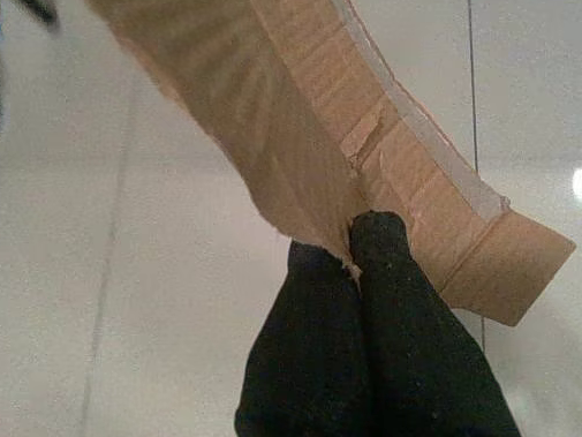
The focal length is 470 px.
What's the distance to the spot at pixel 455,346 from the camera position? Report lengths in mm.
About 63 mm.
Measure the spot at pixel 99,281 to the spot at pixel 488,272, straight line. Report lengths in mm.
About 709 mm, straight-line.
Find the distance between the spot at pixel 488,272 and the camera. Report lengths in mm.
Around 138 mm.
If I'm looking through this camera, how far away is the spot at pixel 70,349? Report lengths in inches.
The depth is 28.7 in.
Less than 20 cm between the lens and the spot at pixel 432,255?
Yes.
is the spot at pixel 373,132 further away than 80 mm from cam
Yes.
